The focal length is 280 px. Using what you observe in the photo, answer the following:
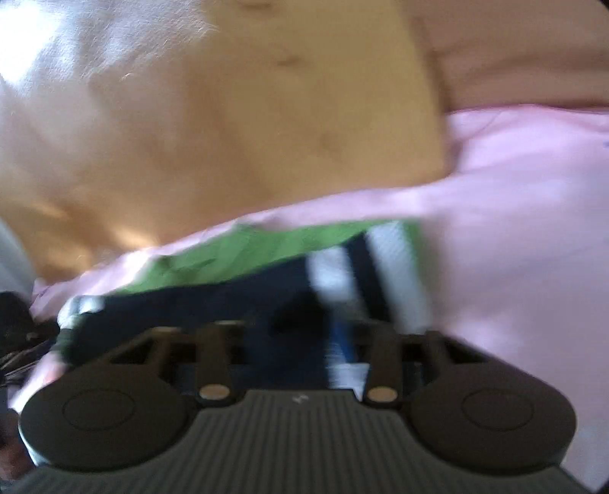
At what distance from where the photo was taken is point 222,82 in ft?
0.66

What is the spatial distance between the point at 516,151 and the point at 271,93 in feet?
0.71

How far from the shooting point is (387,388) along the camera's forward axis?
0.06 metres

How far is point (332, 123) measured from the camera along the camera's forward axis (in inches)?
8.42

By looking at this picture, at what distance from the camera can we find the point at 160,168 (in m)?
0.28

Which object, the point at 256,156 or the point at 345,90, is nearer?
the point at 345,90

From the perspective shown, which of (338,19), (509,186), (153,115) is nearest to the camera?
(338,19)

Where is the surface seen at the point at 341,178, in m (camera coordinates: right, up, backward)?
(0.037, 0.067, -0.250)

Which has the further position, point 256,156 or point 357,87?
point 256,156

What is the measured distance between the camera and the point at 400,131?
0.20 metres

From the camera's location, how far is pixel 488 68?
0.505 ft

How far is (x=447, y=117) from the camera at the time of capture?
7.81 inches

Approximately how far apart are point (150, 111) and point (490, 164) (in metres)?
0.32

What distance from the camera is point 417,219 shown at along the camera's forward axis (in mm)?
216

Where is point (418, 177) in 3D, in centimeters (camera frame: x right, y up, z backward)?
(10.3, 6.5, -22.7)

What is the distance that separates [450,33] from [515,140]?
4.26 inches

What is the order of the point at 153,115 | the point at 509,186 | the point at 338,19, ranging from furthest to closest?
the point at 153,115
the point at 509,186
the point at 338,19

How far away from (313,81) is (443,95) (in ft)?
0.35

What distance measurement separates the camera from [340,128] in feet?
0.70

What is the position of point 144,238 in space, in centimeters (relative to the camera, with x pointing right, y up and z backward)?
(-23.1, 1.9, -36.8)

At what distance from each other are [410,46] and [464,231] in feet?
0.47
